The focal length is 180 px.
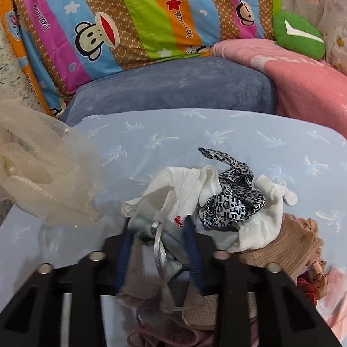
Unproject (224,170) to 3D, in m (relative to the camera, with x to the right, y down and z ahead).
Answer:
(0.066, -0.004, 0.226)

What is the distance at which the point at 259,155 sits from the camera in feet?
0.77

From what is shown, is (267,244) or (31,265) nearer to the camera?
(267,244)

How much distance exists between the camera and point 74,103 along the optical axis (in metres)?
0.54

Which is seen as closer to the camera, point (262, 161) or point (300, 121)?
point (262, 161)

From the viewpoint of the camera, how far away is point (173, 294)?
134 millimetres

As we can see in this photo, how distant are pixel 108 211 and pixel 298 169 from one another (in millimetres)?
266

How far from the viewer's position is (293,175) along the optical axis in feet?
0.67

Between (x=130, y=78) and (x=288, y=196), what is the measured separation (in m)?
0.66

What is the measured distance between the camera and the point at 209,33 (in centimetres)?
66.0

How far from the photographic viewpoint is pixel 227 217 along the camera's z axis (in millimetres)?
141

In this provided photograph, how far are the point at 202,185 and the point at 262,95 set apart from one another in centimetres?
54.0

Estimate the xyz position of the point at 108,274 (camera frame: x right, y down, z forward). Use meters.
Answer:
(-0.027, 0.042, 0.062)

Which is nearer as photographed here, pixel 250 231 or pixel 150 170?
pixel 250 231

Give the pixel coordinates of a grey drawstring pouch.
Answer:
[173,235]

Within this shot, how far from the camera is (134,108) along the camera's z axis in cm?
44.3

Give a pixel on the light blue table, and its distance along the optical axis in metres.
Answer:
(244, 130), 0.277 metres

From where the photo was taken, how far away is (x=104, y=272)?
6.3cm

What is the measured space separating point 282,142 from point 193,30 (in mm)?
724
